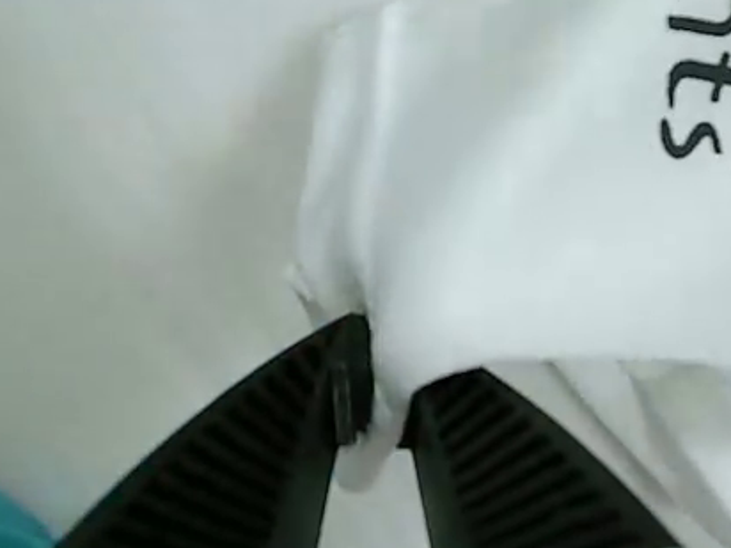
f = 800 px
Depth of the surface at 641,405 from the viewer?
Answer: 0.172 meters
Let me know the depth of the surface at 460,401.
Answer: 0.114 meters
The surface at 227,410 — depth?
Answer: 0.109 meters
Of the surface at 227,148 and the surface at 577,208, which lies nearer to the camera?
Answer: the surface at 577,208
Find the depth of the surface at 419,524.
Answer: 0.204 meters
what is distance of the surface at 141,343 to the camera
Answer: 0.218 meters
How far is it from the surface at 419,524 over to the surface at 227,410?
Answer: 0.110 meters
